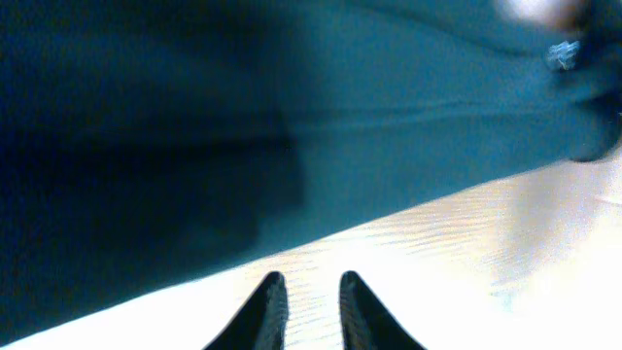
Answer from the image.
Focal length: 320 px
the dark garment at 225,127 horizontal offset from tool tip: 3.3cm to the left
the dark garment at 225,127 depth (from camera): 12.3cm
gripper-frame vertical shift to the dark garment at 225,127: 3.5cm up
